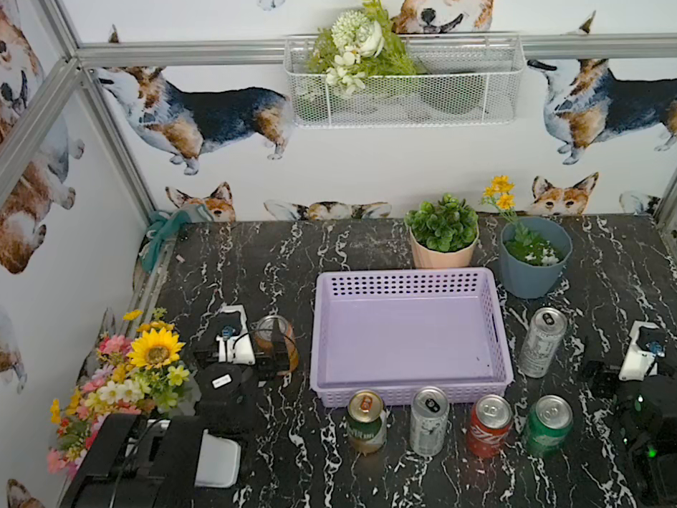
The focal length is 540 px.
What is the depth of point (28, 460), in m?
0.707
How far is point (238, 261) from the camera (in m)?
1.172
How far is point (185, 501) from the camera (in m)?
0.494
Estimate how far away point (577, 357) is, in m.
1.010
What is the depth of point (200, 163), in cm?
114.7
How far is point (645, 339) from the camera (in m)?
0.773
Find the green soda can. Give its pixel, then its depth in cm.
(550, 418), 81.4 cm
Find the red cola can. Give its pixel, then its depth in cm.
(491, 416), 81.6 cm
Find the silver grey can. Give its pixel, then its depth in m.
(428, 430), 0.804 m
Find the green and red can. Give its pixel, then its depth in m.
(367, 418), 0.824 m
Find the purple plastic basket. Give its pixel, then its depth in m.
(398, 336), 1.041 m
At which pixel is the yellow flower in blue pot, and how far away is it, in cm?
(535, 251), 108.3 cm
